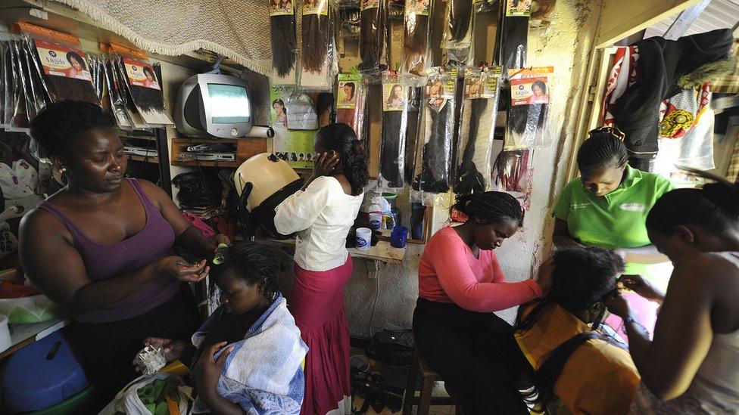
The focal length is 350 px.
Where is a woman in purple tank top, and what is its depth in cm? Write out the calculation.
Pixel: (108, 246)
Opposite edges: (65, 101), (133, 376)
Size in the image = √((133 - 65)² + (376 - 101)²) = 283 px
Actual size ≈ 85.4 cm
Distance = focal length × actual size / size in the image = 350 × 85.4 / 283 = 105.6 cm
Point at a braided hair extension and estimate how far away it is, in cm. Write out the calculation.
Pixel: (468, 162)
Opposite edges: (466, 193), (478, 99)
Size in the image = √((478 - 466)² + (193 - 99)²) = 95 px
Actual size ≈ 44.3 cm
Distance = focal length × actual size / size in the image = 350 × 44.3 / 95 = 163.2 cm
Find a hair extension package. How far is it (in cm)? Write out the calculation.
Pixel: (477, 130)
Opposite edges: (468, 193), (486, 68)
Size in the image = √((486 - 468)² + (193 - 68)²) = 126 px
Actual size ≈ 57.8 cm
Distance = focal length × actual size / size in the image = 350 × 57.8 / 126 = 160.6 cm
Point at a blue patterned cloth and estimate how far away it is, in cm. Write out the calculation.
Pixel: (262, 363)
Opposite edges: (251, 413), (277, 294)
Size in the image = √((277 - 251)² + (413 - 294)²) = 122 px
Actual size ≈ 35.1 cm
Distance = focal length × actual size / size in the image = 350 × 35.1 / 122 = 100.7 cm
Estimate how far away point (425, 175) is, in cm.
166.9
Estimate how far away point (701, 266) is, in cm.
75.4
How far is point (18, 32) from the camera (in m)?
1.207
